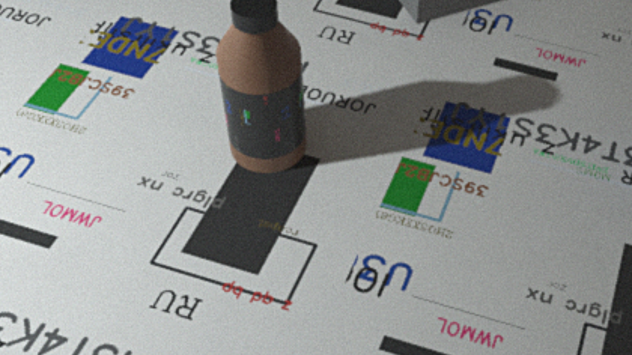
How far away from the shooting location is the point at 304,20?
0.789 metres

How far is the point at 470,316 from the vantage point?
1.922ft

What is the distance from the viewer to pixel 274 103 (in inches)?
24.54

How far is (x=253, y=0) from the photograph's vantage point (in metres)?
0.595

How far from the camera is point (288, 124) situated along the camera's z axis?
64.4 centimetres

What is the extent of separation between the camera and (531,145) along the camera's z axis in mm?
685

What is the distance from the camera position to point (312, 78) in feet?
2.427

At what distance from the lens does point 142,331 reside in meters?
0.590

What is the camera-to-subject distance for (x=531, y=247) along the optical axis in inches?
24.43
